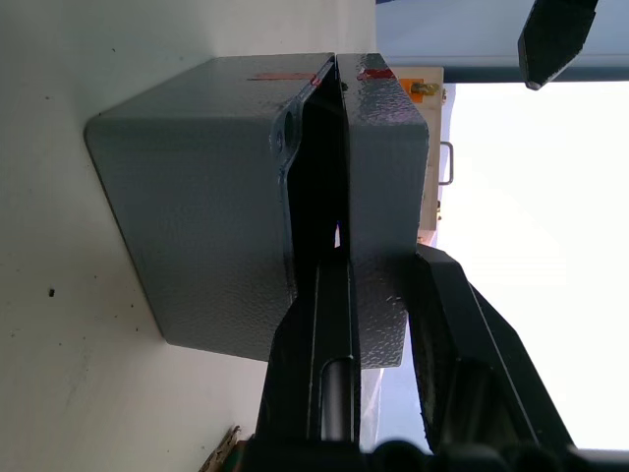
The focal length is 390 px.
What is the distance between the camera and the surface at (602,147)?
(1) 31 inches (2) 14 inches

1

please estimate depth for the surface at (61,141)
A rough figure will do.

3 inches

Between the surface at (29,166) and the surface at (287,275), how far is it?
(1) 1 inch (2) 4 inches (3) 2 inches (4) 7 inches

3

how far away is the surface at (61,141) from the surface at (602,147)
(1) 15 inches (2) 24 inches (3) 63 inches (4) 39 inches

4

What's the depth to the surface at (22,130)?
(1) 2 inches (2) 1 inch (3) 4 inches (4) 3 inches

4

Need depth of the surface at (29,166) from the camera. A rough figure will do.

3 inches

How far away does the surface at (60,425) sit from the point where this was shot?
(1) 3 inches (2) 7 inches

1

